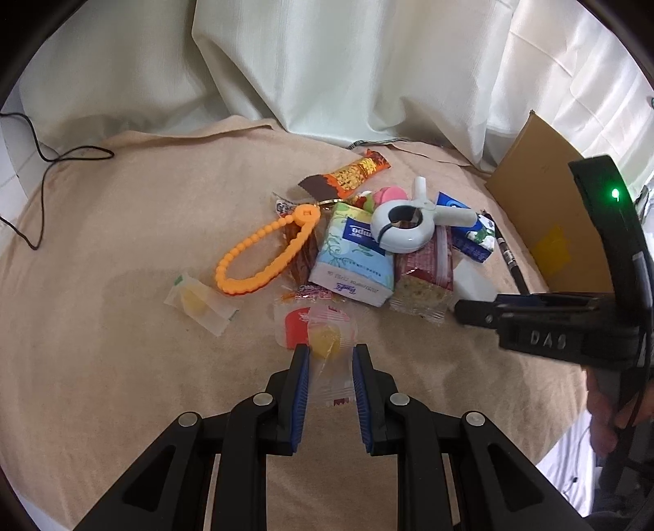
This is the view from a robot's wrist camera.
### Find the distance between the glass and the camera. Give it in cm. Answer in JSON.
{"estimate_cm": null}

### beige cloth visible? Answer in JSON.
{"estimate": true}

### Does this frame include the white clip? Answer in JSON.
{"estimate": true}

